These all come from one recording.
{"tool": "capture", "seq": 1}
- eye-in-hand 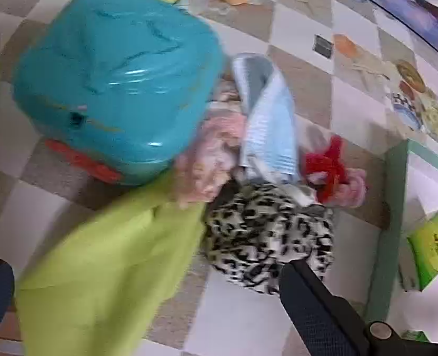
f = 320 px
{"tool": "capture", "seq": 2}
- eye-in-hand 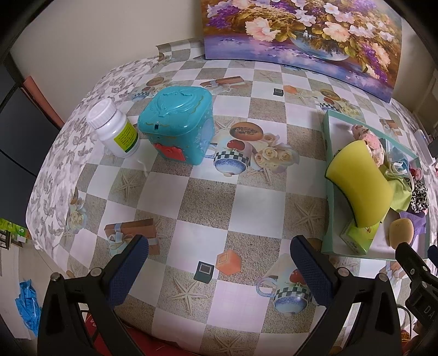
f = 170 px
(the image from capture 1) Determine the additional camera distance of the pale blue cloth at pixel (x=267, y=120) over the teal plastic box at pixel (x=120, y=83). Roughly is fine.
0.07 meters
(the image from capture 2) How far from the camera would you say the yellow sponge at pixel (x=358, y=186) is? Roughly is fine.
0.14 meters
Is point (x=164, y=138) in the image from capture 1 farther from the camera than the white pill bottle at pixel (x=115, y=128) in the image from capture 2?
nope
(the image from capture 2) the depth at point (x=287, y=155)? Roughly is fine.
0.23 meters
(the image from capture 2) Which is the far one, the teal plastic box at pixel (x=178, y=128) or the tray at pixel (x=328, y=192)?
the tray
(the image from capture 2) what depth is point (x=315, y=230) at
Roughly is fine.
0.18 meters
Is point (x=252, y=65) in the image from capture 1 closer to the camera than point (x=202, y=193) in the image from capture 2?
yep
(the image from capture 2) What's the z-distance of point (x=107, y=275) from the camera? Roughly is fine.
0.06 meters
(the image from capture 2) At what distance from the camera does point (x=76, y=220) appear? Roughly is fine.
0.23 meters
